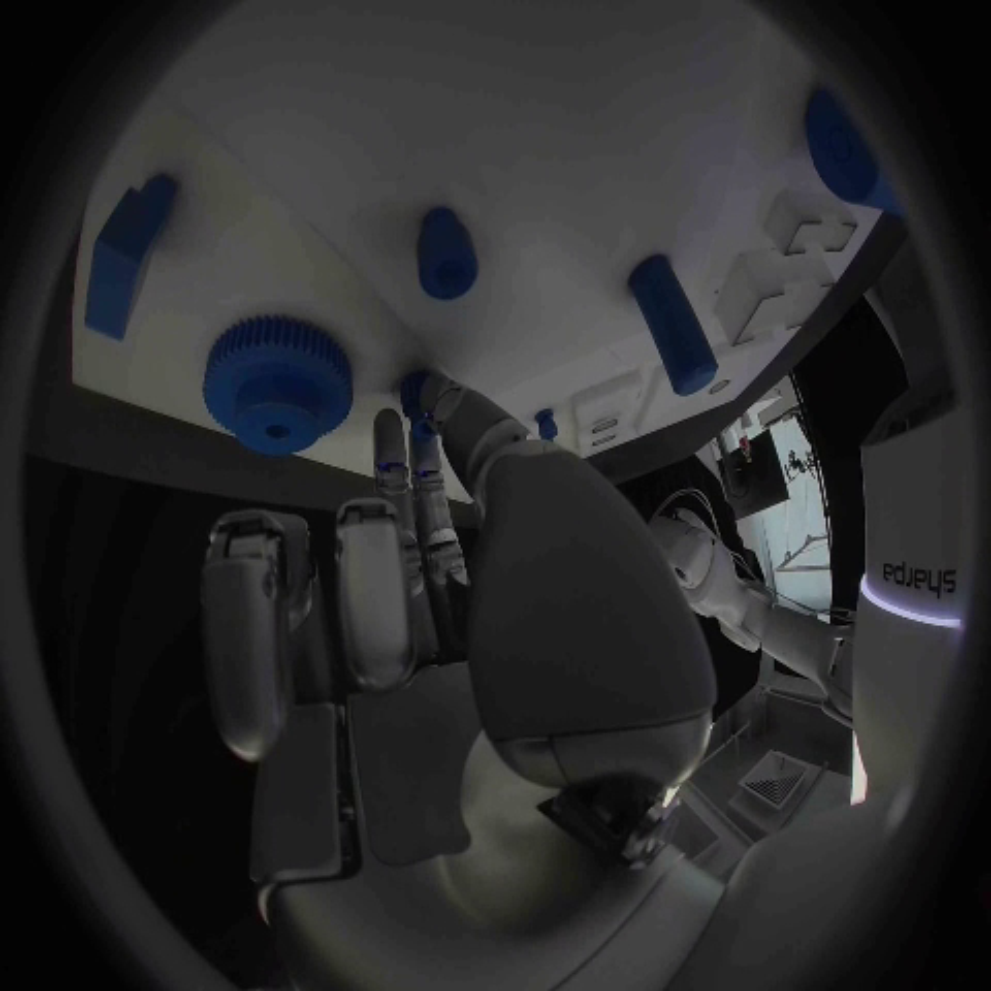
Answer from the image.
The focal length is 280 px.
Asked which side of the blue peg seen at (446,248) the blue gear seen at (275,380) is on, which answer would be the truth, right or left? left
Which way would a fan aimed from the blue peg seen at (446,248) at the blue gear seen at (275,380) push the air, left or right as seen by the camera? left
